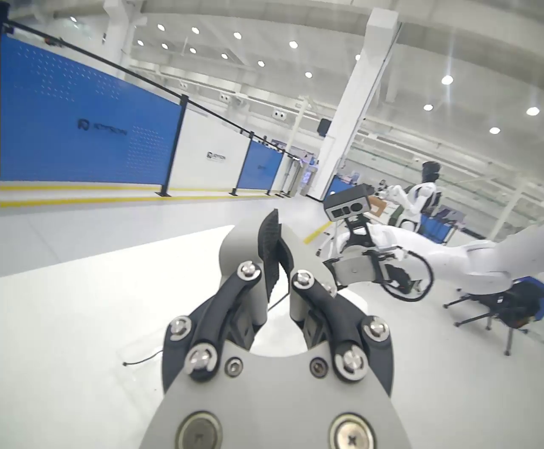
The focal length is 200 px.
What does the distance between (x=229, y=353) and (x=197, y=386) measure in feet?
0.04

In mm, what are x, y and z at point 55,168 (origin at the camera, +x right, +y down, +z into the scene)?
(-1787, -456, 1529)

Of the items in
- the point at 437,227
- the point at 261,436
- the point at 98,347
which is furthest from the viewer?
the point at 437,227

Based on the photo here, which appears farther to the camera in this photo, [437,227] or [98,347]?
[437,227]

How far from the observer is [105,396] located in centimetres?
22.5

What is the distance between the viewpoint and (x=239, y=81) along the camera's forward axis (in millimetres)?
5391

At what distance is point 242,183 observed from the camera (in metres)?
3.71

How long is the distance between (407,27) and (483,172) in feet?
11.89

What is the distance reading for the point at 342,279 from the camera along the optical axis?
0.31 meters

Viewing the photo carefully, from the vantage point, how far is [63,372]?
22.7 cm

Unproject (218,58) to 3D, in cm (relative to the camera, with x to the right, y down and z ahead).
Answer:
(-151.7, -439.7, 517.0)

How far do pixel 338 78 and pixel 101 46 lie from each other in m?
5.31

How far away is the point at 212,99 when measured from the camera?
18.093ft

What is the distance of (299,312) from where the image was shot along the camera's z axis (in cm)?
8.8

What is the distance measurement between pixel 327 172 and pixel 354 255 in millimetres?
4346

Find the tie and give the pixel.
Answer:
(279, 299)

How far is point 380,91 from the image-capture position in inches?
182.30

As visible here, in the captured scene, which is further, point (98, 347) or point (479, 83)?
point (479, 83)
